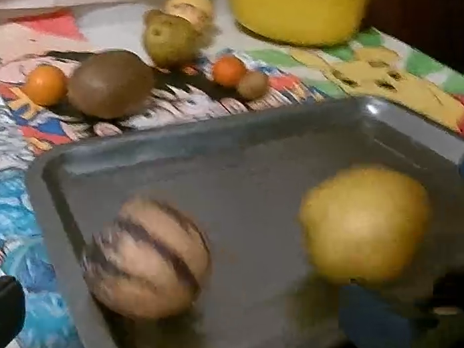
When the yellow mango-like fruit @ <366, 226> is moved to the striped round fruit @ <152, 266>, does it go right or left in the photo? left
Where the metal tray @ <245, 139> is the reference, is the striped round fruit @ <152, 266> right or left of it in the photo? left
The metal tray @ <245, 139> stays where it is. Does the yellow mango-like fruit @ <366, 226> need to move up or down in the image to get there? up
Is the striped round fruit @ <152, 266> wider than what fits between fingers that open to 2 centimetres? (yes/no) yes
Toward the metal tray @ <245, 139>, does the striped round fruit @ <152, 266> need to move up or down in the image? up
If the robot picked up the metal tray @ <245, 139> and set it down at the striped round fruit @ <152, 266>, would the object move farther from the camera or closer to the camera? closer
